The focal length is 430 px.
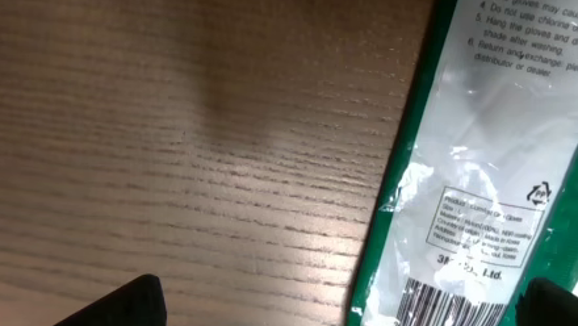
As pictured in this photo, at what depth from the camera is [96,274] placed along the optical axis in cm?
17.1

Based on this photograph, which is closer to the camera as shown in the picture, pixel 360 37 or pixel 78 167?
pixel 360 37

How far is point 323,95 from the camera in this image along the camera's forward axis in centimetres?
13.7

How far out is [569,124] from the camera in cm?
12.0

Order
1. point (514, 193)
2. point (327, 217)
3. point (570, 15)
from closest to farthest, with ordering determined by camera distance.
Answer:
point (570, 15), point (514, 193), point (327, 217)

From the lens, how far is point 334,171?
14.7 centimetres

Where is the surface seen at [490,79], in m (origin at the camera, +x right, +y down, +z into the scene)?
(0.060, -0.025, 0.120)

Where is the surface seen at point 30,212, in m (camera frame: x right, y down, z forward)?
(-0.091, 0.017, 0.163)

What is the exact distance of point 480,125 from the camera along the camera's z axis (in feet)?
0.414

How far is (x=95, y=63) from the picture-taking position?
0.140 m

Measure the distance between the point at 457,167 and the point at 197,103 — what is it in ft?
0.285

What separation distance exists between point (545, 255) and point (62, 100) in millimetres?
169

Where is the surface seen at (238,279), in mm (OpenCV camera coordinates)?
(-19, 44, 167)

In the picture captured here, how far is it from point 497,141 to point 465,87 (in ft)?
0.067

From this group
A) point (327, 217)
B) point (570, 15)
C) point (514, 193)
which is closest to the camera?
point (570, 15)

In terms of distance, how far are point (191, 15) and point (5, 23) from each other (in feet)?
0.186

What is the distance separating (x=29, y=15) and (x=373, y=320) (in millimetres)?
153

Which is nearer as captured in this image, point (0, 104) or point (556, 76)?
point (556, 76)

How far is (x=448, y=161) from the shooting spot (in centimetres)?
13.3

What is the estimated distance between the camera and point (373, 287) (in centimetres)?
15.6

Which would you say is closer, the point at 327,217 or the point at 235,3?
the point at 235,3

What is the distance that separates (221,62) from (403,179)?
70 mm

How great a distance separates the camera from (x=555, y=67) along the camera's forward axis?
0.115 metres
